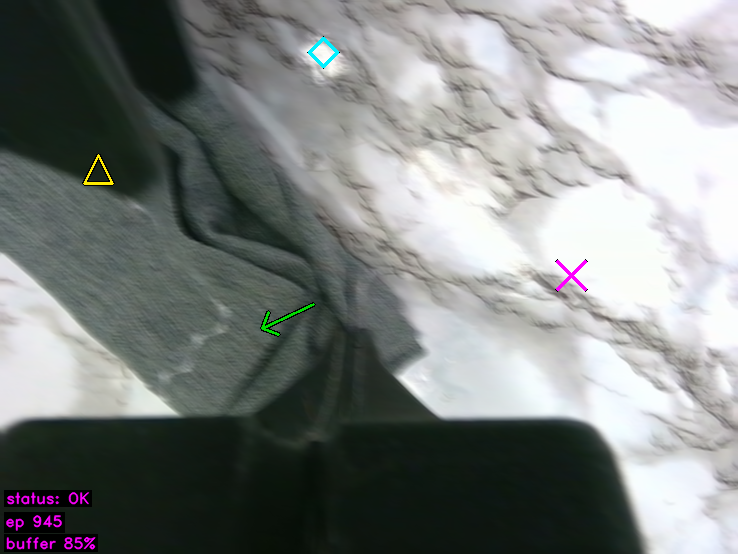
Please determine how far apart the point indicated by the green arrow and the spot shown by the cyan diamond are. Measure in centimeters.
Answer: 9.5
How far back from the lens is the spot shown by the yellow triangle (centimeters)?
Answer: 8.7
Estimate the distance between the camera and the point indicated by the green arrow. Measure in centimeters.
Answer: 14.6
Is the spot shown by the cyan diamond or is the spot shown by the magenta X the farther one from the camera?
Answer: spot shown by the magenta X
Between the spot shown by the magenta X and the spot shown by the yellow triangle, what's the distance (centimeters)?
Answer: 16.4
